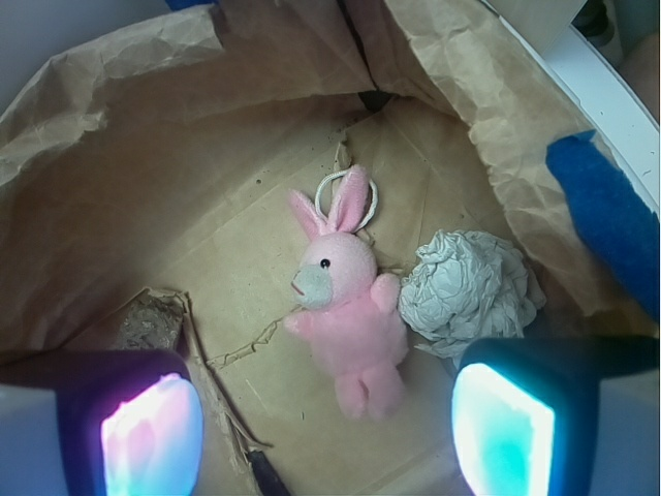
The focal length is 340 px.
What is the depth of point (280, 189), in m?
0.186
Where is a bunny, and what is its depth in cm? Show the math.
Pixel: (352, 326)
Opposite edges: (329, 213), (357, 417)
Apparent span = √((357 − 329)² + (417 − 213)²) = 206 px
Physical span ≈ 9.0 cm
Depth = focal length × physical span / apparent span = 340 × 9.0 / 206 = 14.9 cm
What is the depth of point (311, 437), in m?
0.169
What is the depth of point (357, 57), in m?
0.106
